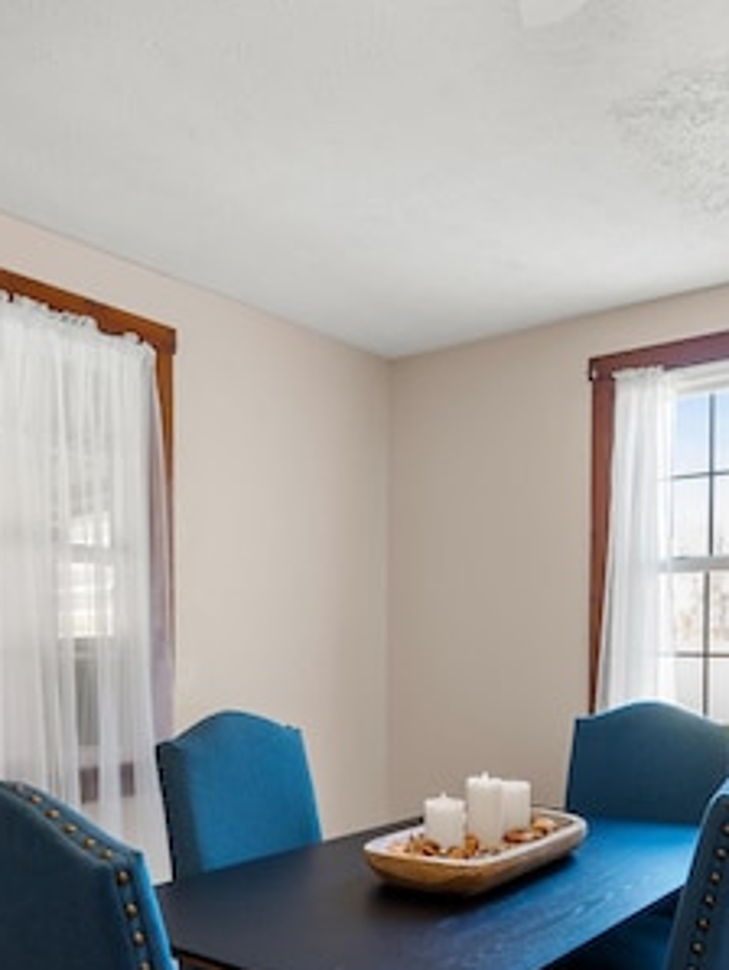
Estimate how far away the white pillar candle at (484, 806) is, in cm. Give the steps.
Edge pixels: (485, 773), (487, 849)
True size ≈ 16.3 cm
Size in the image = √((487 - 485)² + (849 - 773)²) = 76 px
Focal length ≈ 940 px
Distance from the camera = focal length × true size / size in the image = 940 × 16.3 / 76 = 201.6 cm
